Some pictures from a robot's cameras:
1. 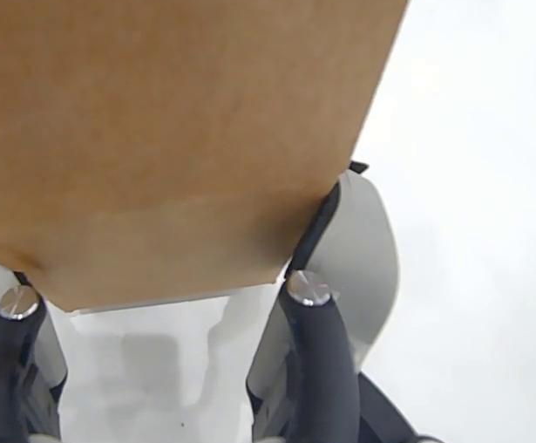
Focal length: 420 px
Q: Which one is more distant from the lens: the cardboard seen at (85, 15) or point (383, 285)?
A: point (383, 285)
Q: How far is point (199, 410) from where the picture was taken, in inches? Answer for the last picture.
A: about 6 inches
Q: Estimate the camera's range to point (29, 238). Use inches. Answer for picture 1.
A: about 3 inches
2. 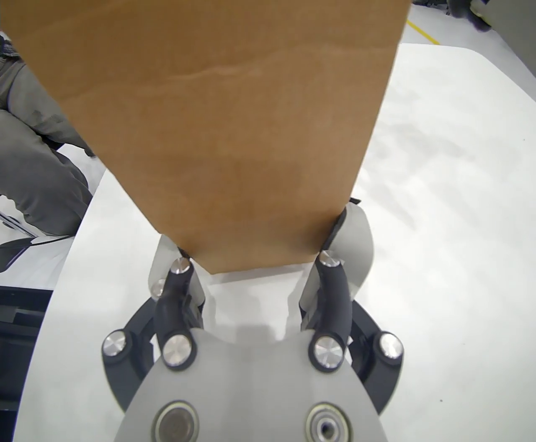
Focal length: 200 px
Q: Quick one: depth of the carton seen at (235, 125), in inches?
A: about 2 inches
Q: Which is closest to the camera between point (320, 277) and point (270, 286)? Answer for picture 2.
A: point (320, 277)
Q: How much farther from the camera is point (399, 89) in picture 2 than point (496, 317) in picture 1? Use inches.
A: 2 inches
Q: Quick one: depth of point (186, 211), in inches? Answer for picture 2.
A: about 3 inches
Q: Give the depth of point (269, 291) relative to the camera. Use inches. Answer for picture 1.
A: about 7 inches
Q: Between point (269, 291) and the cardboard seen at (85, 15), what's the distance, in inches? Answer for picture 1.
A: about 6 inches
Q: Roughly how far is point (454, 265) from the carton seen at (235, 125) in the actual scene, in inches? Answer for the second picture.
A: about 8 inches
